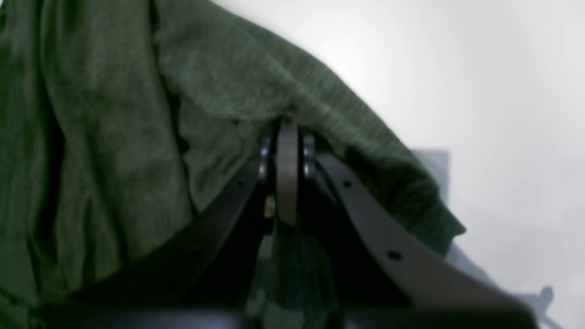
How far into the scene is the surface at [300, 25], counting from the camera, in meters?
0.114
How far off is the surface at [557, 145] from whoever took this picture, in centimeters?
9.6
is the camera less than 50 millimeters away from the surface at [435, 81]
No.
